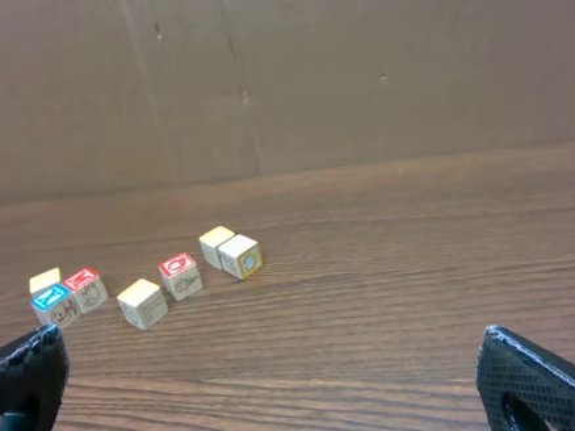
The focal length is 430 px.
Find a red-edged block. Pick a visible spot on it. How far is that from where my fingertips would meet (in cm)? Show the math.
Where the fingertips would meet: pixel (268, 349), depth ~ 9.5 cm
Red-edged block: pixel (84, 284), depth ~ 42.6 cm
Forward = object depth - fingertip depth = 42.6 - 9.5 = 33.1 cm
Right of the fingertips ~ -18.5 cm
Down from the fingertips ~ 5.7 cm
Straight-line distance = sqrt(forward**2 + right**2 + down**2) = sqrt(33.1**2 + (-18.5)**2 + 5.7**2) = 38.3 cm
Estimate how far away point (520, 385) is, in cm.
7.9
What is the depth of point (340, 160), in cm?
63.5
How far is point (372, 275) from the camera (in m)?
0.401
